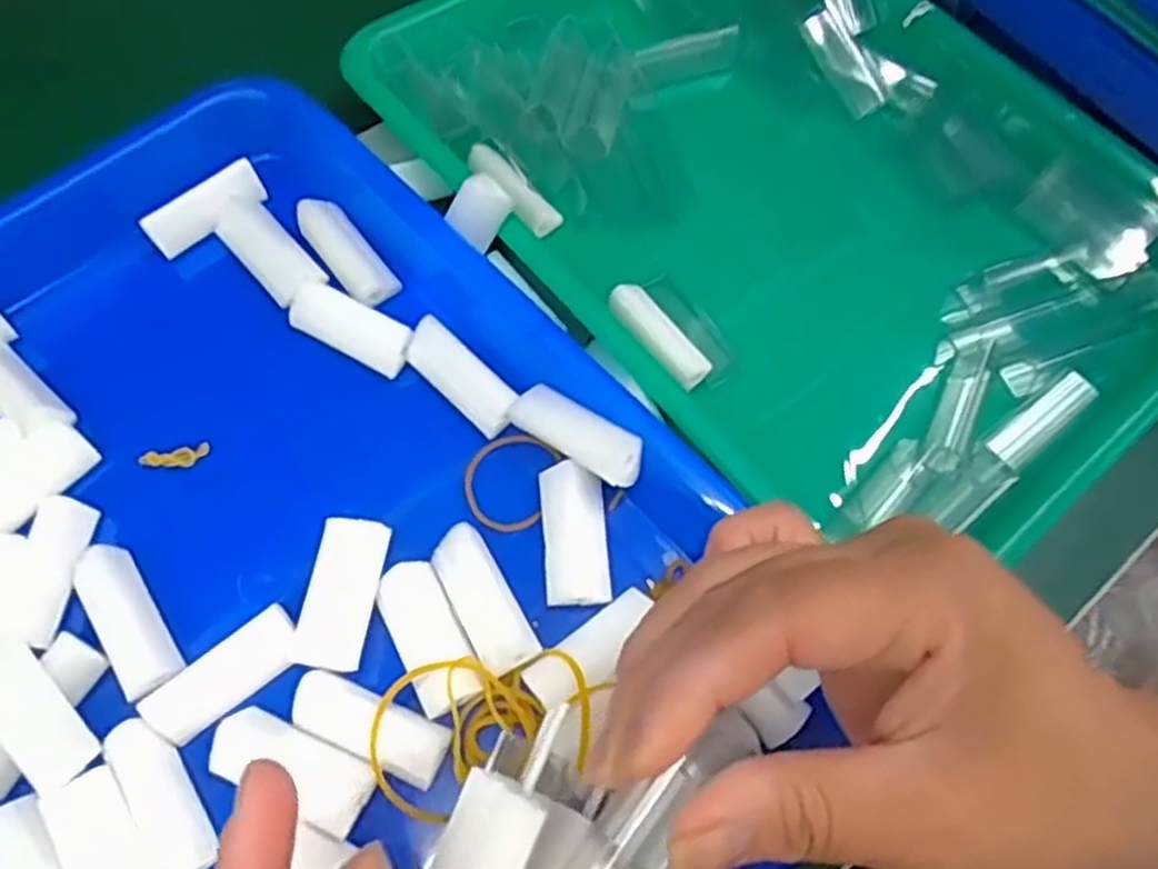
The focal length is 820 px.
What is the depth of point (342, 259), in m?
0.300
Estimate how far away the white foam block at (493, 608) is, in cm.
25.6
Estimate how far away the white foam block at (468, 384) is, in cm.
29.0
